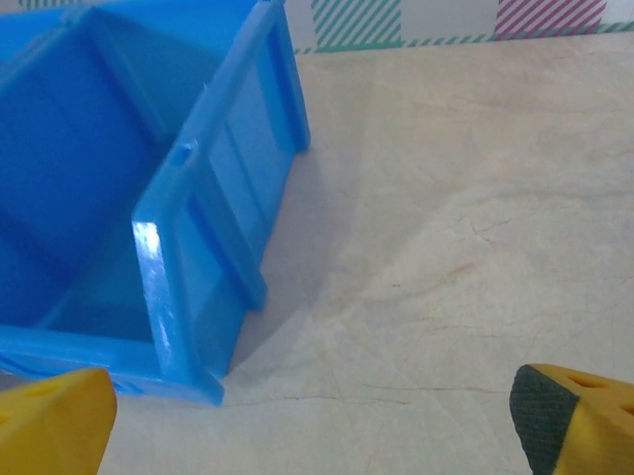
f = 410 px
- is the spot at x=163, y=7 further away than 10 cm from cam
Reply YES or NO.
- YES
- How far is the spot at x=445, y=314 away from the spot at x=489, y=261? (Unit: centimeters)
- Just about 4.3 cm.
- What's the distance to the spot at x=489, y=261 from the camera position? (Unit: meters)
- Somewhere near 0.229 m.
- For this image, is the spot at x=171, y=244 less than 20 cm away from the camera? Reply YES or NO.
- YES
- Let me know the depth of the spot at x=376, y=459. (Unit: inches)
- I'd say 7.0 in.
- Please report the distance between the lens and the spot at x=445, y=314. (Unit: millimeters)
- Roughly 213 mm.
